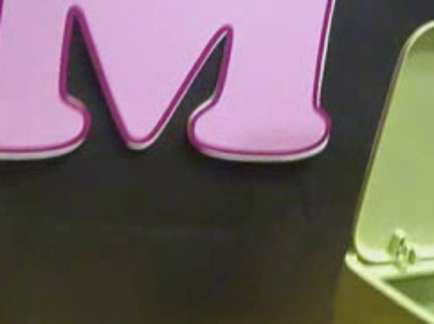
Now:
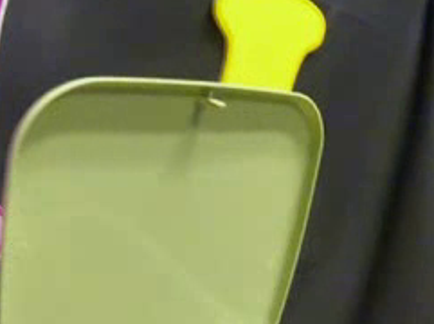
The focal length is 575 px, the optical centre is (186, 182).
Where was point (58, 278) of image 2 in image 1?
[406, 144]
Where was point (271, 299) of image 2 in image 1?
out of view
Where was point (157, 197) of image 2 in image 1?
out of view
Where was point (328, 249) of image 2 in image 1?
out of view
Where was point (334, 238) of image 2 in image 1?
out of view
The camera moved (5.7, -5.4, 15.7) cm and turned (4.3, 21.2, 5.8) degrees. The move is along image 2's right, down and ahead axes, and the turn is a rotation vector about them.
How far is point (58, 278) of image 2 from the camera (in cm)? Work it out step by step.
Same point in image 1: (406, 144)
Lens distortion: too large to triangulate
Estimated depth ≈ 23.9 cm
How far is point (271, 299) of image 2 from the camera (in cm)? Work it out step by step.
Same point in image 1: out of view, so can't triangulate
Estimated depth ≈ 34.4 cm
